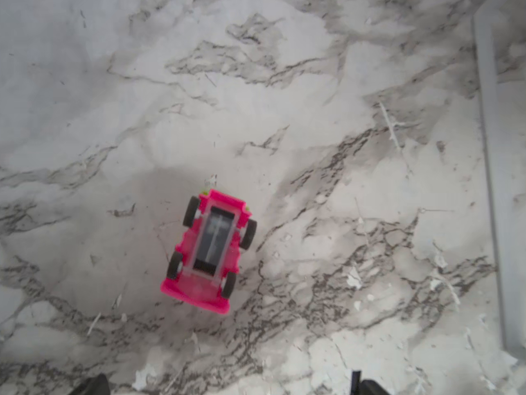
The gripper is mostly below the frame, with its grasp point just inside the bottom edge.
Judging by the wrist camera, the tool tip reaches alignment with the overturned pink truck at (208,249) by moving up.
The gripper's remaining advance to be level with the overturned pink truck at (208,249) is 39 mm.
